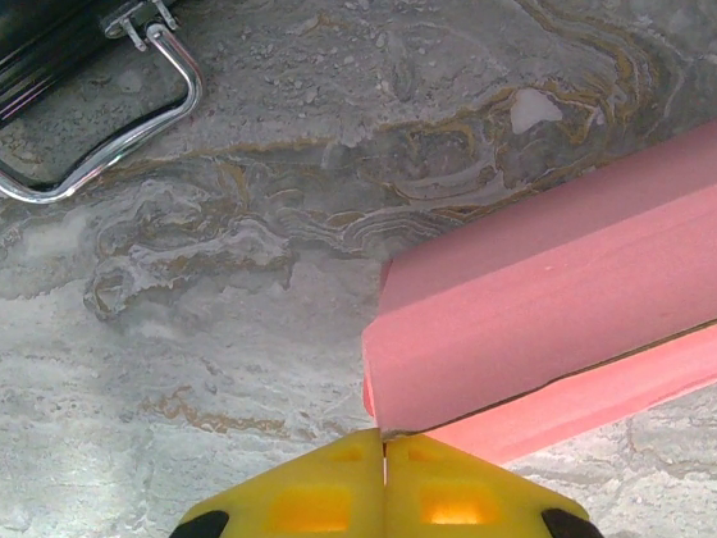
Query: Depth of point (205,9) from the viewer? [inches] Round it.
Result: The camera is 9 inches from point (205,9).
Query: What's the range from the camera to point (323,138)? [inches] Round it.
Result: 9 inches, roughly.
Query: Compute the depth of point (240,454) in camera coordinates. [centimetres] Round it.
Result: Around 25 centimetres.
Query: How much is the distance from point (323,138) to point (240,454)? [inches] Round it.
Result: approx 6 inches
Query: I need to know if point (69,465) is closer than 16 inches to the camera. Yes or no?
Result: Yes
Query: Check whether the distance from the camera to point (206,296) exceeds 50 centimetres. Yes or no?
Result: No
